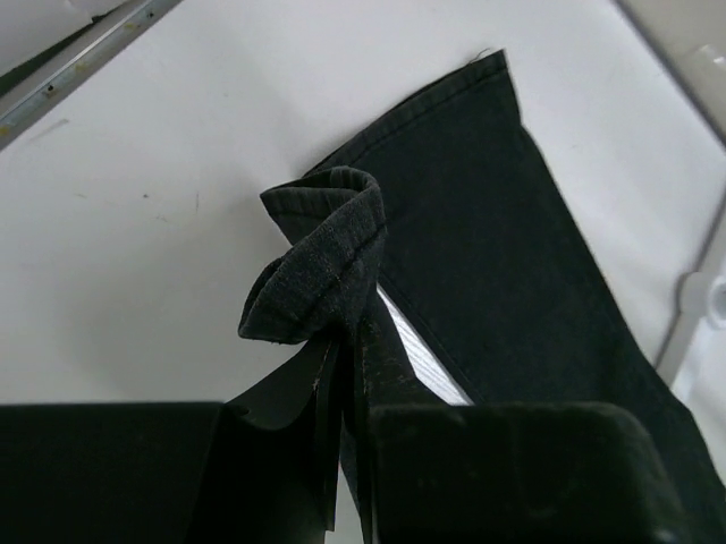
In camera coordinates, the surface at [92, 141] has a depth of 28 cm.
In camera coordinates, the surface at [226, 175] has a depth of 31 cm.
In camera coordinates, the surface at [418, 37] has a depth of 37 cm.
